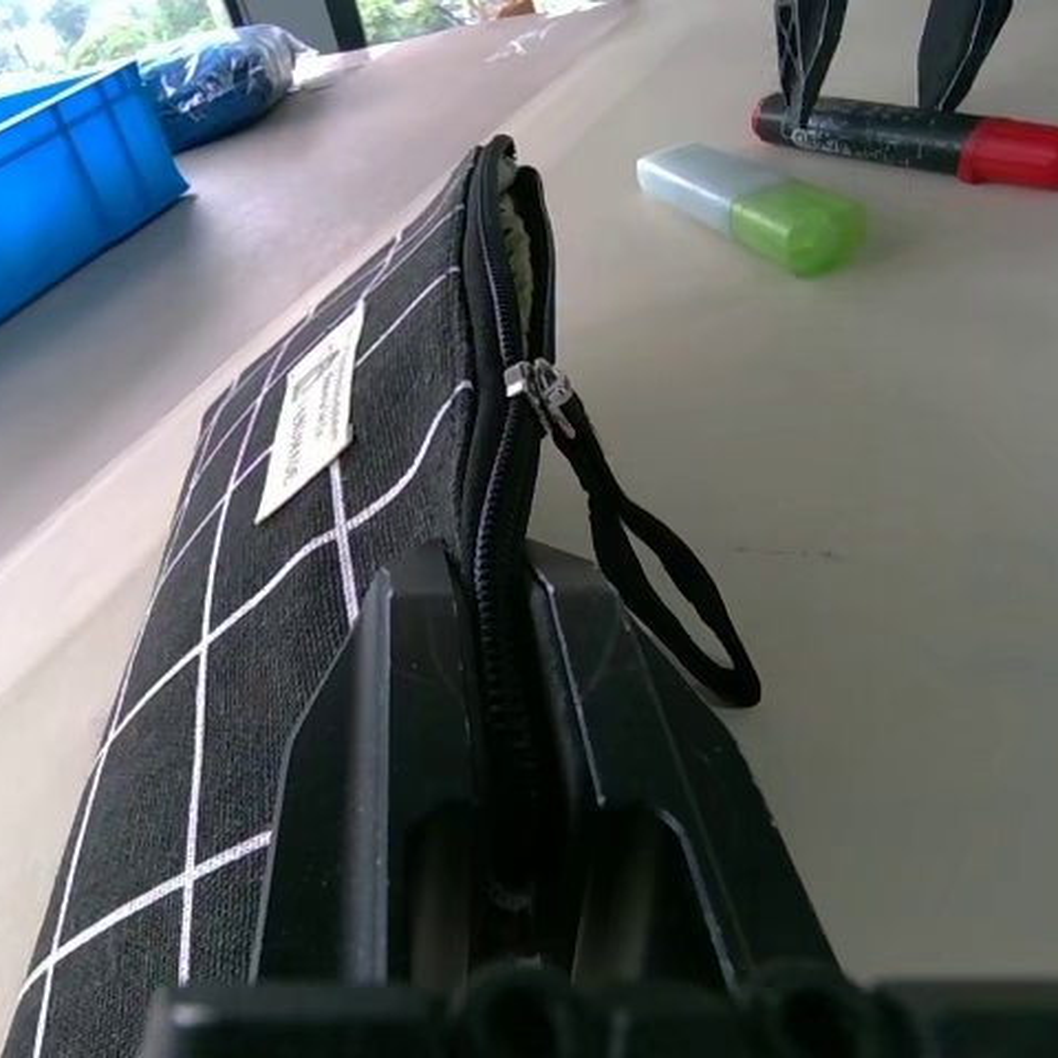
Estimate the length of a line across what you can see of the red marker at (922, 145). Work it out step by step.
Physical size ≈ 1.7 cm
Opposite edges: (920, 169), (927, 110)
Size in the image = √((927 − 920)² + (169 − 110)²) = 59 px
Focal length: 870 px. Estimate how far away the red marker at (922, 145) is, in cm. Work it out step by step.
Distance from the camera = focal length × physical size ÷ size in the image = 870 × 1.7 ÷ 59 = 25.1 cm
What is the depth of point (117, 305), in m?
0.421
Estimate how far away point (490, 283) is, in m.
0.130
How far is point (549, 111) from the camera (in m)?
0.451
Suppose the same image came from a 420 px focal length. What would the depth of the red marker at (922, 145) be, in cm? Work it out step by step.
Distance from the camera = focal length × physical size ÷ size in the image = 420 × 1.7 ÷ 59 = 12.1 cm
